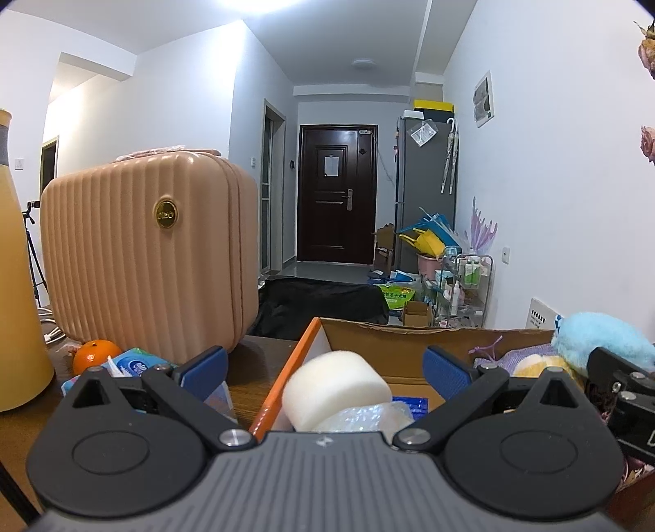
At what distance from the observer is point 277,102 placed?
3394mm

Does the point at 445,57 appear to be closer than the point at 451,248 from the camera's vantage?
No

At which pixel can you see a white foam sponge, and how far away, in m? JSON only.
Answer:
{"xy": [336, 387], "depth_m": 0.148}

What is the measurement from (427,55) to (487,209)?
6.432ft

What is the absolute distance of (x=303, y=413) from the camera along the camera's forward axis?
0.140 meters

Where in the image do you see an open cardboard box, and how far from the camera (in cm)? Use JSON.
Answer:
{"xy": [369, 334], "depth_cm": 30.8}

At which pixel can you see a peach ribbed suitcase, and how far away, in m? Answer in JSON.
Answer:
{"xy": [152, 254], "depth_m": 0.264}

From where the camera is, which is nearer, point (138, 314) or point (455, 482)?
point (455, 482)

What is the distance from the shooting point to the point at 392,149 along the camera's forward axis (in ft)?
13.606

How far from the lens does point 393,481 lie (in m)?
0.046

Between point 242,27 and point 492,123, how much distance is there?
7.727 ft

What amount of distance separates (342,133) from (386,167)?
32.85 inches

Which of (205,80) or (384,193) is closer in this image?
(205,80)

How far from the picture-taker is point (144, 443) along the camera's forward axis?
0.163 ft

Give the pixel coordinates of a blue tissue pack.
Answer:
(137, 364)

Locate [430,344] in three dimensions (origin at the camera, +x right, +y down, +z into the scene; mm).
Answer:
(108, 73, 298)

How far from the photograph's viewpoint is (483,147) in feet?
5.980

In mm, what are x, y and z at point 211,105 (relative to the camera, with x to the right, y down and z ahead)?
(-1019, -1493, 2290)

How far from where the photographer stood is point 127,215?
10.17 inches

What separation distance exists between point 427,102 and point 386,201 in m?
1.886

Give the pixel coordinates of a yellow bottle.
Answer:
(21, 295)

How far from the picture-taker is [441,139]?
251.2 centimetres
